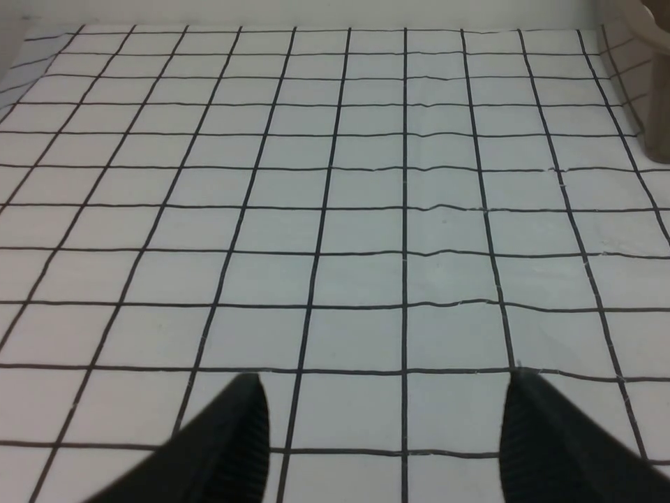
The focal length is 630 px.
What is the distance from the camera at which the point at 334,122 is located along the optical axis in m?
0.44

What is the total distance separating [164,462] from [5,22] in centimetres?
61.3

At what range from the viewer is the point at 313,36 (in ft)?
1.77

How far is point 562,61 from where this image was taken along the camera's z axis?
1.598 feet

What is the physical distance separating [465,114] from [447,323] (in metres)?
0.19

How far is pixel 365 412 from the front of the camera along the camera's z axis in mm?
265

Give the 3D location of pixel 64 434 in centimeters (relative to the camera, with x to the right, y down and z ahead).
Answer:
(-11.1, 7.5, 26.7)

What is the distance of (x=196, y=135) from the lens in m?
0.43

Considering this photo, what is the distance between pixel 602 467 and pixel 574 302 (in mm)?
238

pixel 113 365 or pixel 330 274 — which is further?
pixel 330 274

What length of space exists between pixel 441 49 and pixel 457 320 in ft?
0.95

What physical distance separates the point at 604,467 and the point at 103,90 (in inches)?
18.85

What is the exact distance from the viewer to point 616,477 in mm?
77

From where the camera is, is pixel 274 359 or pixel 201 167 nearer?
pixel 274 359

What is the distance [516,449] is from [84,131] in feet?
1.34

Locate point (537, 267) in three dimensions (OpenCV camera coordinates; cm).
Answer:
(10.6, 0.8, 32.3)

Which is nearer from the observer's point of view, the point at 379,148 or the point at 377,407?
the point at 377,407

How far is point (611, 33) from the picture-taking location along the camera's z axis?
44.2 centimetres

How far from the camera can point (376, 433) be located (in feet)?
0.85

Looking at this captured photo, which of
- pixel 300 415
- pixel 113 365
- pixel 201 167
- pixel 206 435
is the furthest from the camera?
pixel 201 167

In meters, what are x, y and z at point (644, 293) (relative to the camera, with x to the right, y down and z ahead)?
(0.153, 0.021, 0.305)

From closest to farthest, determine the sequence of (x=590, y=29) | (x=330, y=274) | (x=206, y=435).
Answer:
(x=206, y=435)
(x=330, y=274)
(x=590, y=29)

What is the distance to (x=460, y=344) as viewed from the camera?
289 millimetres
